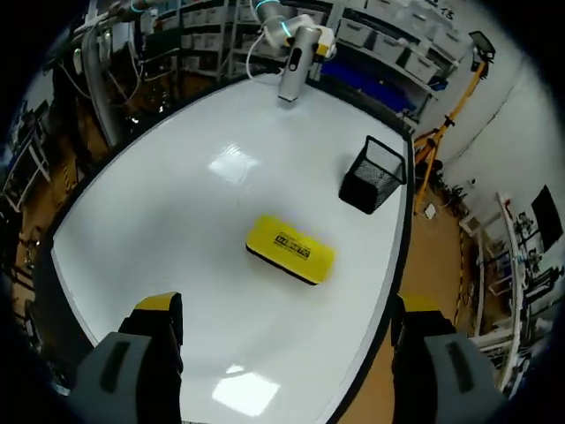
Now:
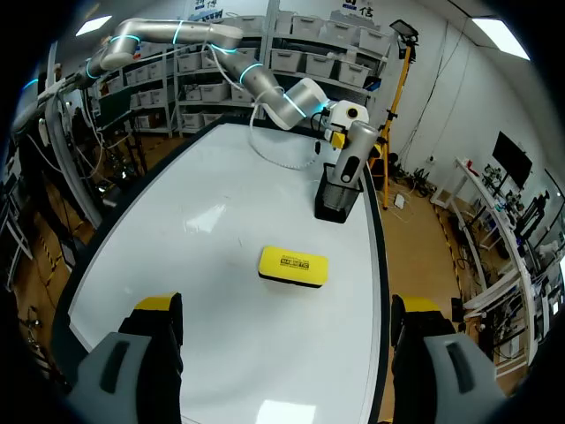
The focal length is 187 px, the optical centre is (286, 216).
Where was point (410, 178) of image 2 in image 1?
[447, 193]
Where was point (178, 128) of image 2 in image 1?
[228, 75]
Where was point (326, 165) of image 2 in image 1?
[368, 139]
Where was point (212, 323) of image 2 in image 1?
[176, 286]
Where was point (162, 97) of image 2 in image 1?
[217, 42]
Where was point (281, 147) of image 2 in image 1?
[322, 110]
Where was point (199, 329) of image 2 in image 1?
[161, 288]
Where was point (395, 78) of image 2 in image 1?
[461, 86]
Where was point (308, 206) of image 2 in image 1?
[334, 181]
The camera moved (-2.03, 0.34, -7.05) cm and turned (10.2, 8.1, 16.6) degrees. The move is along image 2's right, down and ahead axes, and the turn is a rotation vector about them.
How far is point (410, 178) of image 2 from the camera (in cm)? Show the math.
Same point in image 1: (447, 193)
Lens distortion: too large to triangulate
Depth ≈ 215.4 cm
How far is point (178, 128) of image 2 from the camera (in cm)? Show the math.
Same point in image 1: (228, 75)
Lens distortion: too large to triangulate
Depth ≈ 204.1 cm
